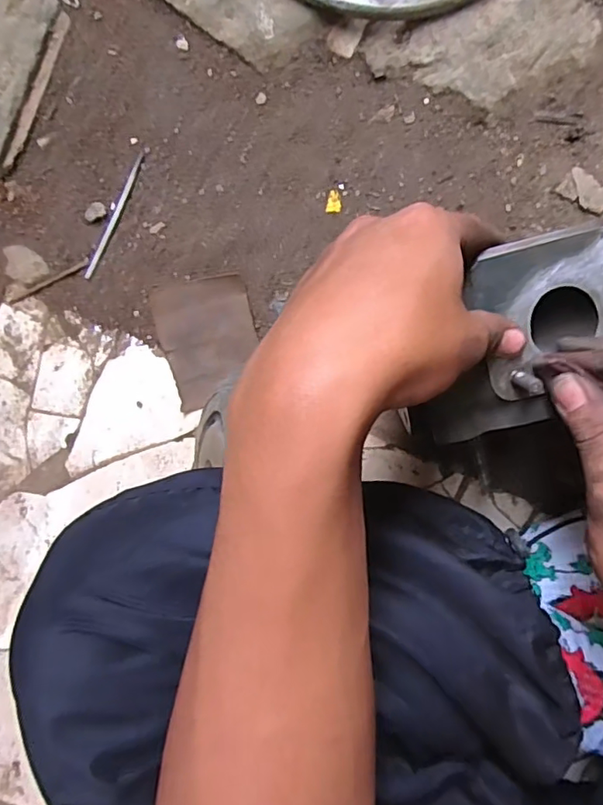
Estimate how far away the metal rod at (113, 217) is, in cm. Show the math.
Edge pixels: (145, 150), (86, 280)
Real span ≈ 11.3 cm
Apparent span = sqrt((145 - 86)^2 + (280 - 150)^2) = 143 px
Focal length ≈ 550 px
Distance from the camera = focal length * real span / apparent span = 550 * 11.3 / 143 = 43.5 cm
